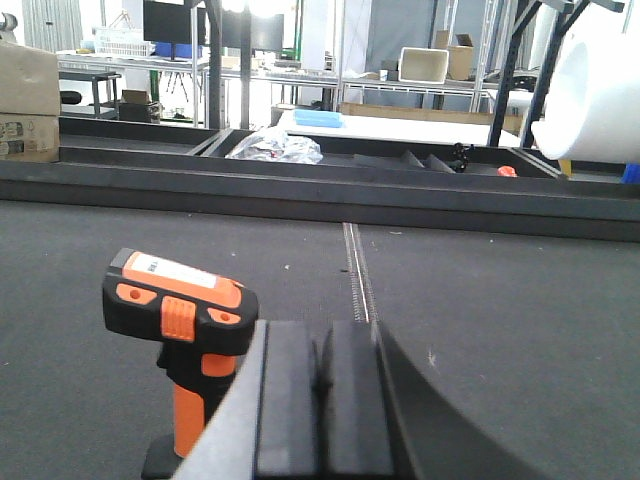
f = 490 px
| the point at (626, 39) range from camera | 121.8 cm. |
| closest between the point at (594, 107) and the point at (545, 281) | The point at (545, 281). |
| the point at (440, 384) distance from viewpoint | 51.7 cm. |
